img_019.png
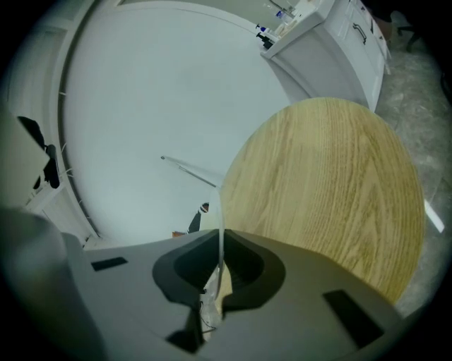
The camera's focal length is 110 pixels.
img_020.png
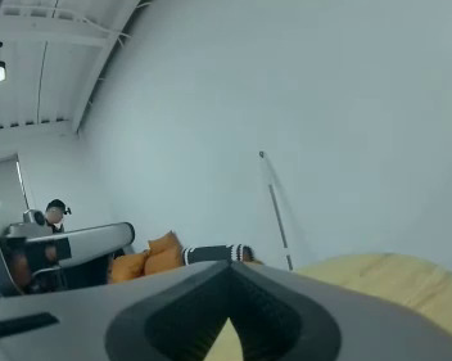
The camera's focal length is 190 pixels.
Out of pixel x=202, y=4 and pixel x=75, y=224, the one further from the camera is pixel x=75, y=224.
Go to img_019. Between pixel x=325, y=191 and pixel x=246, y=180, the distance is 23.0cm.
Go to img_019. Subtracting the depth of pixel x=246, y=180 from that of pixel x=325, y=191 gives -22.0cm.
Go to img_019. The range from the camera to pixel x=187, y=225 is 130.3cm.
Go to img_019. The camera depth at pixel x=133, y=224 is 126.6cm.
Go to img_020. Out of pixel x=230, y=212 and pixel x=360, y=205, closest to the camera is pixel x=360, y=205.
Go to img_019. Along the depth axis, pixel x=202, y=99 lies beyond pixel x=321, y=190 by 49.0cm.
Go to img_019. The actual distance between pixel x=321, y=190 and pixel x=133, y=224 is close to 204.3cm.
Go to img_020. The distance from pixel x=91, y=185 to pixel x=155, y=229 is 169.6cm.
